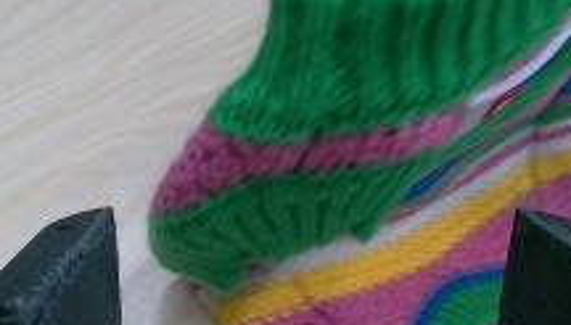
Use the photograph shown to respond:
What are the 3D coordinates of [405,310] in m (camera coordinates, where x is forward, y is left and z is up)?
(0.204, -0.043, -0.053)

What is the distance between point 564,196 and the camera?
283 millimetres

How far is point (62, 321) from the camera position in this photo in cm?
7.4

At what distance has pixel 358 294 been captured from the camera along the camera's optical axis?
0.203m

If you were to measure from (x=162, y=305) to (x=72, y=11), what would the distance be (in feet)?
0.683

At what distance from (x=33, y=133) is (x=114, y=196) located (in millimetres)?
49

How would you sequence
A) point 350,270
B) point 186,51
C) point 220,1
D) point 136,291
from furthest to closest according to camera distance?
point 220,1
point 186,51
point 350,270
point 136,291

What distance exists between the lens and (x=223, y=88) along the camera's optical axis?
11.86 inches

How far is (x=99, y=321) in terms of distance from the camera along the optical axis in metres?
0.088

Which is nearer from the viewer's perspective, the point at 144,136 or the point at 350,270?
the point at 350,270

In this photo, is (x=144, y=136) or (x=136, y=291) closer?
(x=136, y=291)

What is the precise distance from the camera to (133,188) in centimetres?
22.5

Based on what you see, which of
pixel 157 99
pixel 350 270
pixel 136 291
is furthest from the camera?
pixel 157 99

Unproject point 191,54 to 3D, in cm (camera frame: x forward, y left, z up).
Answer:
(32.1, 5.2, 5.9)

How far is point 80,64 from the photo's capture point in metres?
0.285

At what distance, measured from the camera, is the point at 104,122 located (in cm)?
25.3

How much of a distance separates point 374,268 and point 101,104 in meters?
0.144

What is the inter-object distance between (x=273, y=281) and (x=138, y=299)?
0.045 m

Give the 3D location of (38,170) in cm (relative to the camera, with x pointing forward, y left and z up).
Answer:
(21.9, 9.6, -0.3)

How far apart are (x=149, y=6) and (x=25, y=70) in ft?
0.353

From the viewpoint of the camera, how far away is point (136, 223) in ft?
0.690

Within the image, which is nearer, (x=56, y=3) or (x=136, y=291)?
(x=136, y=291)
